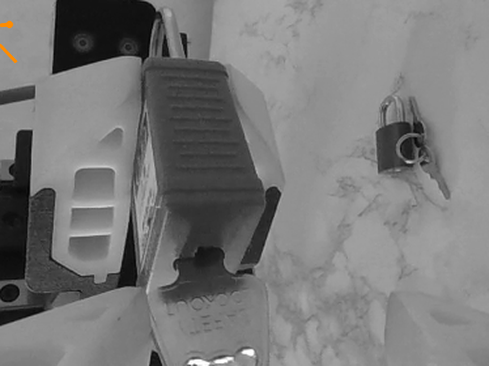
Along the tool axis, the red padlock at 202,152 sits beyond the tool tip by 2.1 cm.
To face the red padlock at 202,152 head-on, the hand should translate 1.3 cm left and 2.2 cm up.
